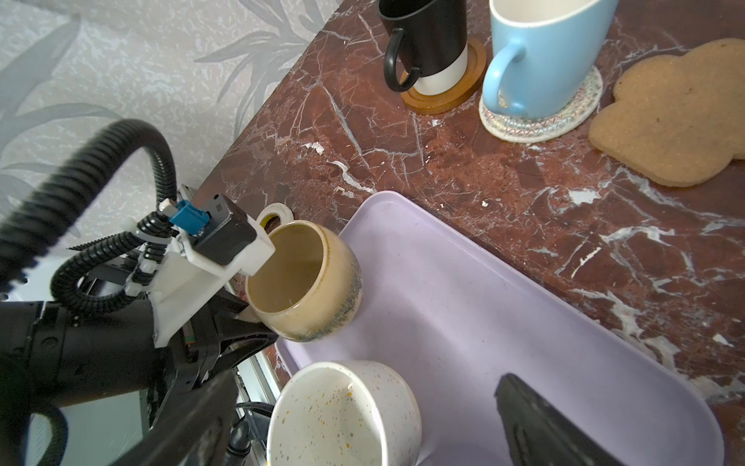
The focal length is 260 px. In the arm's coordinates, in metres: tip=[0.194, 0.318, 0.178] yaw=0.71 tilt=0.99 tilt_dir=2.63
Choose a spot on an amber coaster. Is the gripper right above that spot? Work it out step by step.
Amber coaster: pixel (444, 97)
Spot straight below the gripper: (449, 373)
Gap right in the picture ~ 0.037 m
Gap up in the picture ~ 0.287 m
Picture right, in the arm's axes = (cos(yaw), sin(yaw)) = (cos(0.71), sin(0.71)) = (0.758, 0.652)
Picture up, in the arm's axes = (-sin(yaw), cos(yaw)) = (-0.652, 0.758)
Move = gap right * picture right + gap up * picture up = 0.037 * (0.758, 0.652) + 0.287 * (-0.652, 0.758) = (-0.159, 0.242) m
New position = tip + move = (0.194, 0.318) + (-0.159, 0.242) = (0.035, 0.560) m
Distance to move = sqrt((-0.159)**2 + 0.242**2) = 0.290 m
Lined up (within 0.02 m)? 0.290 >= 0.02, so no
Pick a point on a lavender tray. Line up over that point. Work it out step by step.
Lavender tray: pixel (483, 303)
Spot straight below the gripper: (449, 373)
Gap right in the picture ~ 0.038 m
Gap up in the picture ~ 0.053 m
Picture right, in the arm's axes = (cos(yaw), sin(yaw)) = (cos(0.71), sin(0.71)) = (0.758, 0.652)
Picture up, in the arm's axes = (-sin(yaw), cos(yaw)) = (-0.652, 0.758)
Move = gap right * picture right + gap up * picture up = 0.038 * (0.758, 0.652) + 0.053 * (-0.652, 0.758) = (-0.006, 0.065) m
New position = tip + move = (0.194, 0.318) + (-0.006, 0.065) = (0.188, 0.383) m
Distance to move = sqrt((-0.006)**2 + 0.065**2) = 0.065 m
Lined up before the move (within 0.02 m)? 0.065 >= 0.02, so no
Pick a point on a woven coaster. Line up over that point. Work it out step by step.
Woven coaster: pixel (540, 125)
Spot straight below the gripper: (449, 373)
Gap right in the picture ~ 0.120 m
Gap up in the picture ~ 0.208 m
Picture right, in the arm's axes = (cos(yaw), sin(yaw)) = (cos(0.71), sin(0.71)) = (0.758, 0.652)
Picture up, in the arm's axes = (-sin(yaw), cos(yaw)) = (-0.652, 0.758)
Move = gap right * picture right + gap up * picture up = 0.120 * (0.758, 0.652) + 0.208 * (-0.652, 0.758) = (-0.045, 0.236) m
New position = tip + move = (0.194, 0.318) + (-0.045, 0.236) = (0.149, 0.554) m
Distance to move = sqrt((-0.045)**2 + 0.236**2) = 0.240 m
Lined up before the move (within 0.02 m)? 0.240 >= 0.02, so no
